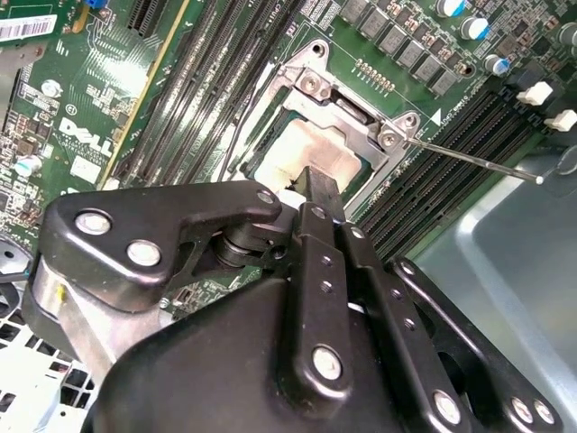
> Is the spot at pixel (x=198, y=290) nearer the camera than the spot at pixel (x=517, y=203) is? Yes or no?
no
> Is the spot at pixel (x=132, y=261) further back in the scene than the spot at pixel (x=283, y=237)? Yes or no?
no
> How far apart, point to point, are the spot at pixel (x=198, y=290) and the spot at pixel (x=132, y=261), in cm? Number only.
17.4
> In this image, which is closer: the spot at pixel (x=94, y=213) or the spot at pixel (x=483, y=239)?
spot at pixel (x=94, y=213)
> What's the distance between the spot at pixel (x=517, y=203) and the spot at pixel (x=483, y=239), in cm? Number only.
2.5
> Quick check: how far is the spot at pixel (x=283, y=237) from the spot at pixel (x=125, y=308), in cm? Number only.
5.5
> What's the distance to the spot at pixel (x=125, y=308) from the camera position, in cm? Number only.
6.8
